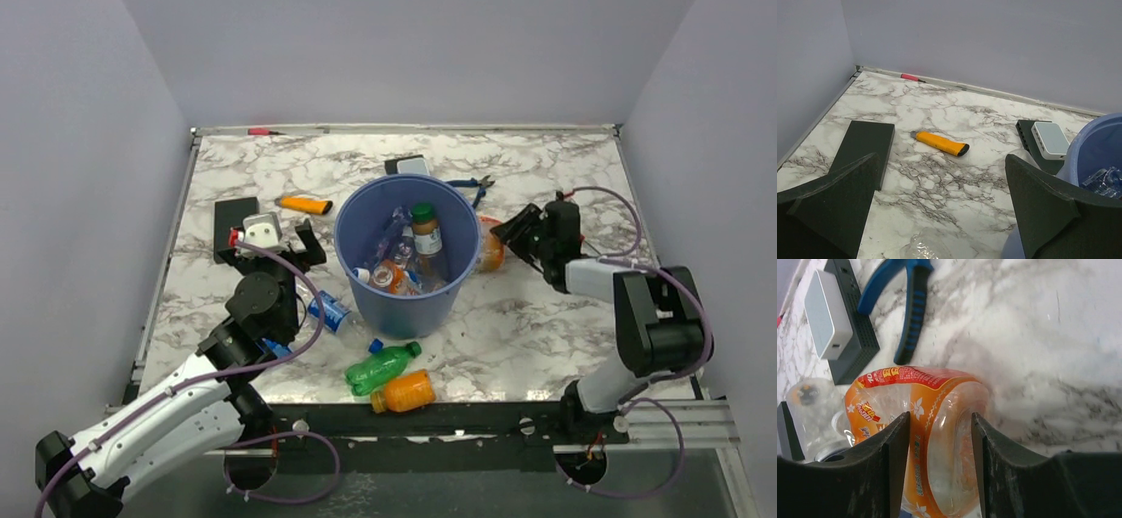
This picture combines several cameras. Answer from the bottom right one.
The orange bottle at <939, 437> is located 2.1 cm from the end effector's fingertips.
